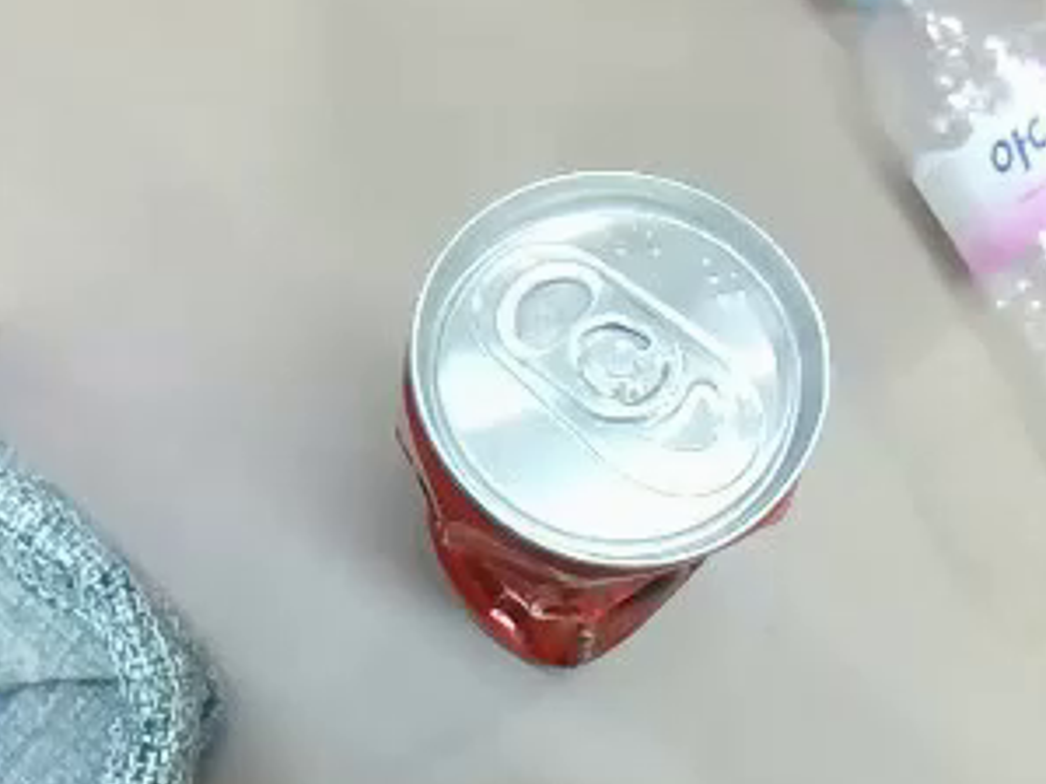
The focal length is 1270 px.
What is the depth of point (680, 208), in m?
0.157
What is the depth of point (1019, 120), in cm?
27.9
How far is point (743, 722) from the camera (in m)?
0.273
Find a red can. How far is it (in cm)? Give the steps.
Pixel: (613, 393)
Edges: (466, 229), (718, 548)
Size in pixels = sqrt((718 - 466)**2 + (548 - 229)**2) = 407 px
Real size ~ 5.1 cm
Distance from the camera = focal length * real size / size in pixels = 1270 * 5.1 / 407 = 15.9 cm
